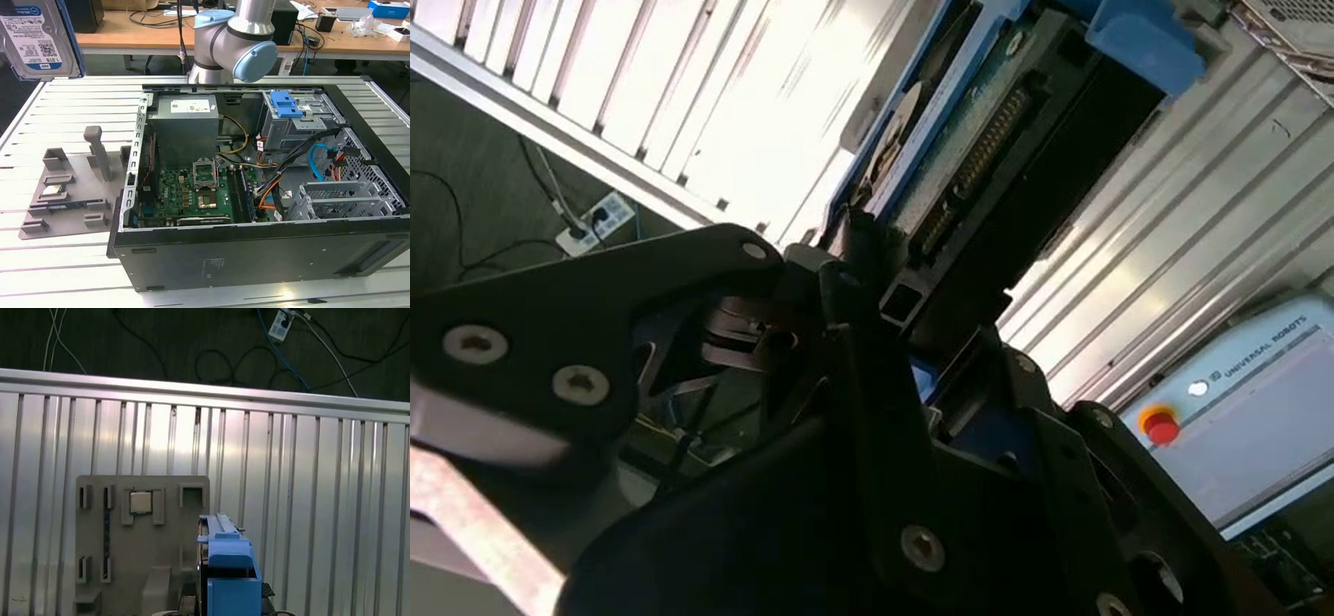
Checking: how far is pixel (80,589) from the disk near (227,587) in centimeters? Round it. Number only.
42

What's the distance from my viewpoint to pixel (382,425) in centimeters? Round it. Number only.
53

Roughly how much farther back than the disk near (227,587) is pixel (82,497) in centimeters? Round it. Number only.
34

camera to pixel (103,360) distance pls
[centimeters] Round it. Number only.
135

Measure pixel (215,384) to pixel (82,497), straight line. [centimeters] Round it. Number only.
103

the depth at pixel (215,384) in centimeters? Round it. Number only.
138

